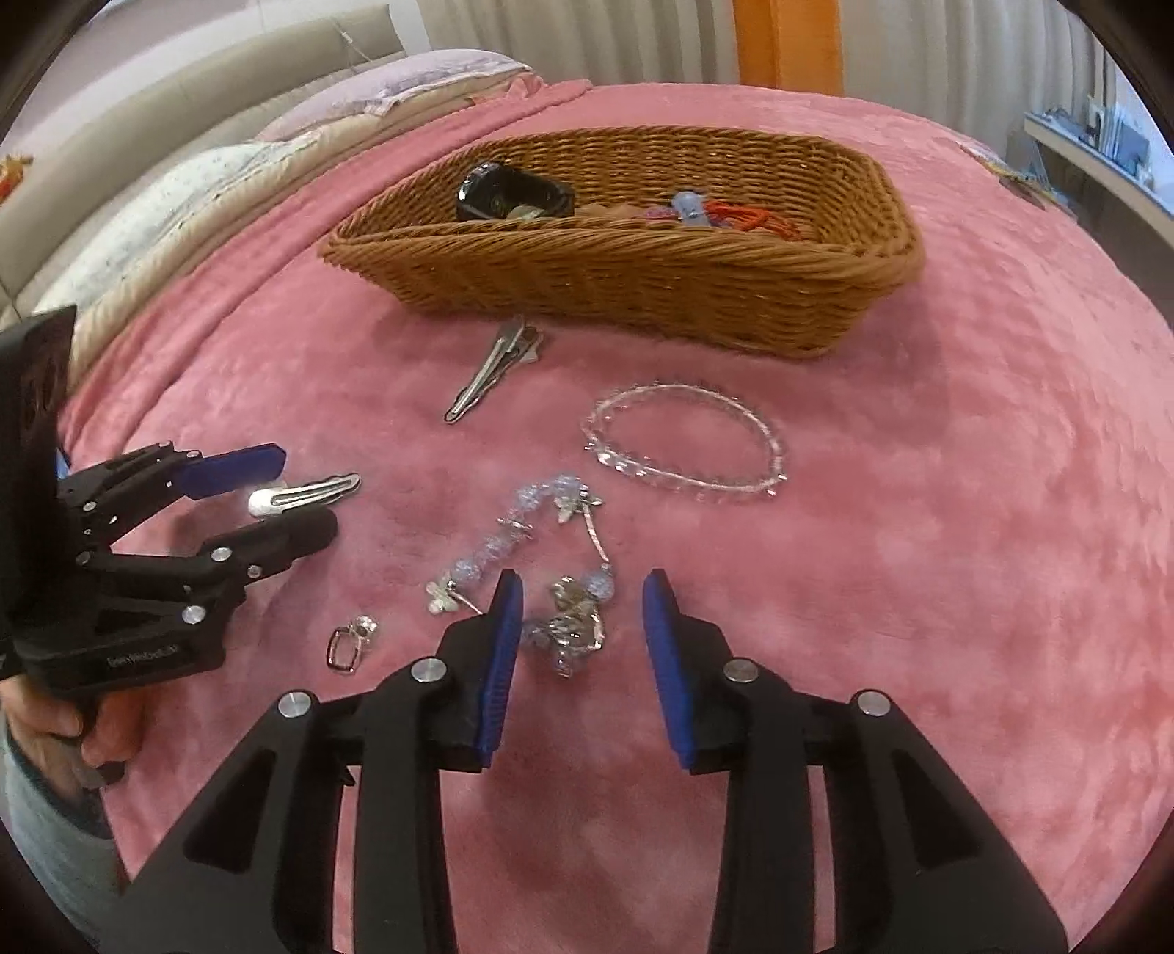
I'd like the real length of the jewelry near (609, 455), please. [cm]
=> approximately 7.0 centimetres
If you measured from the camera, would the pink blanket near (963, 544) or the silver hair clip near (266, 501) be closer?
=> the pink blanket
